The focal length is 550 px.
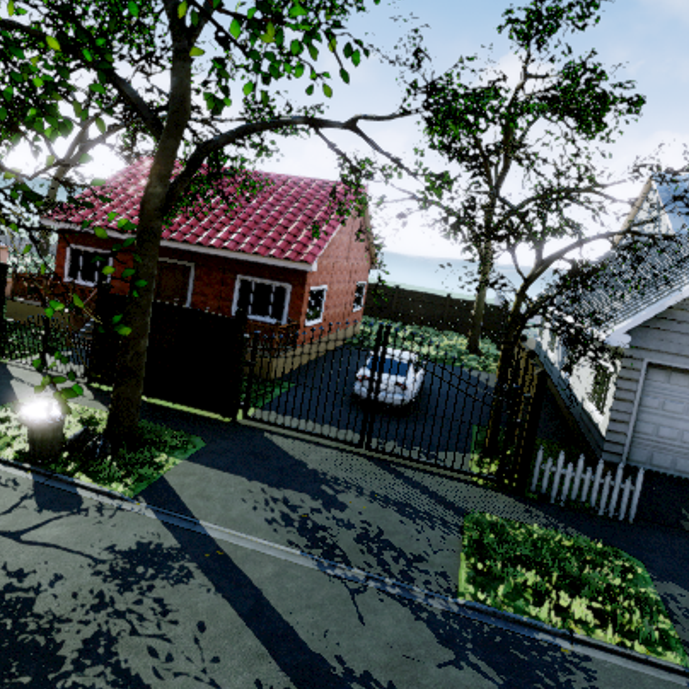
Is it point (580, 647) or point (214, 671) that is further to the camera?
point (580, 647)

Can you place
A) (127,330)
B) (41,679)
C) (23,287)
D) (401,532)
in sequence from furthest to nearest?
(23,287) → (401,532) → (41,679) → (127,330)

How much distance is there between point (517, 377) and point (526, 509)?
19.8 feet

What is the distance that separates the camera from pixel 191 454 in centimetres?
1106

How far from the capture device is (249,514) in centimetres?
933

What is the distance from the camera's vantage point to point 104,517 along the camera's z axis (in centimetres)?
857

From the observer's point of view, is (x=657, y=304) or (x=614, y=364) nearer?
(x=657, y=304)

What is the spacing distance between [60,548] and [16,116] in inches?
1581

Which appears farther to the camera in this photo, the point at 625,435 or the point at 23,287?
the point at 23,287

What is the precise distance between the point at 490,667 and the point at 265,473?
5.29 m

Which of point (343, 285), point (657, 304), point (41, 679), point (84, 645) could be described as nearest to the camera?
point (41, 679)

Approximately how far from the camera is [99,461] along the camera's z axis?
9914 millimetres

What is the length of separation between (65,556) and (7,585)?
79 cm

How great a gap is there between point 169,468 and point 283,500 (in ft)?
7.55

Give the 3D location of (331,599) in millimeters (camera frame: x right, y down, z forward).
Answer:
(-178, 3364, 7584)

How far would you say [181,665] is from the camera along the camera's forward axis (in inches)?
239

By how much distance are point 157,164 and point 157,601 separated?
7.43 metres

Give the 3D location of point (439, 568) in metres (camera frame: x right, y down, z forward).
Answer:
(1.44, 3.39, 8.68)

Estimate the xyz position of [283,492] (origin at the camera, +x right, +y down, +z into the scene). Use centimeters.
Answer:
(-111, 264, 1018)

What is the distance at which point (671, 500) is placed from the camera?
11.9 meters

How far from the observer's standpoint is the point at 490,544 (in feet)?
31.4

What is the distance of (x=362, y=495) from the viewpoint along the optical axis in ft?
34.5

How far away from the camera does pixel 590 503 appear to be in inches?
449
